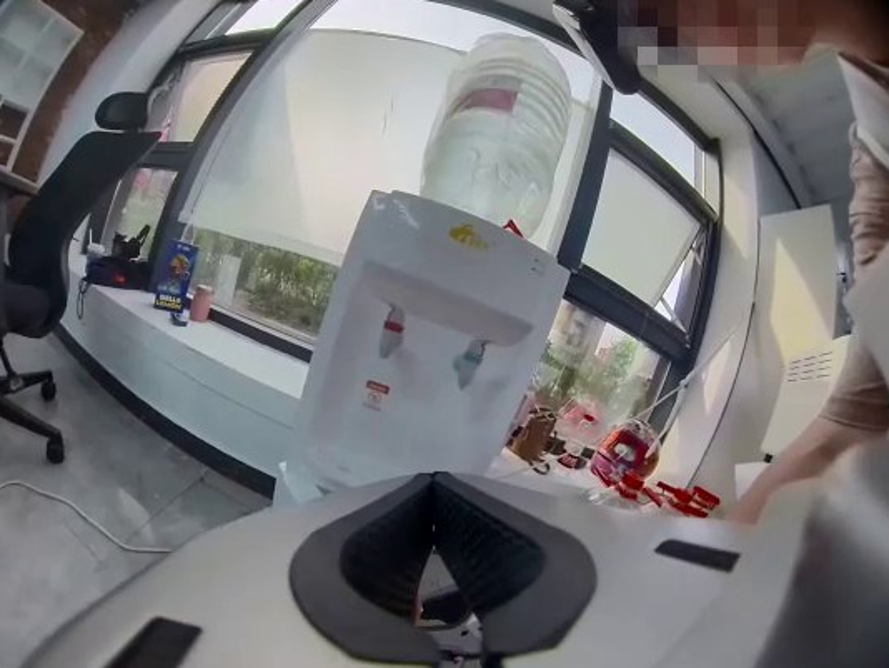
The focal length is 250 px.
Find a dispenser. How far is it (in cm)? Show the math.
Position in the image: (433, 348)
Endpoints: (318, 335), (518, 404)
Size in pixels = sqrt((518 - 318)^2 + (404 - 335)^2) = 212 px
True size: about 29.4 cm
Distance from the camera = focal length * true size / size in pixels = 250 * 29.4 / 212 = 34.7 cm
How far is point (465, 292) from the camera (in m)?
0.314
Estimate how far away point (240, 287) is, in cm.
93.2
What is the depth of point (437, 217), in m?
0.297
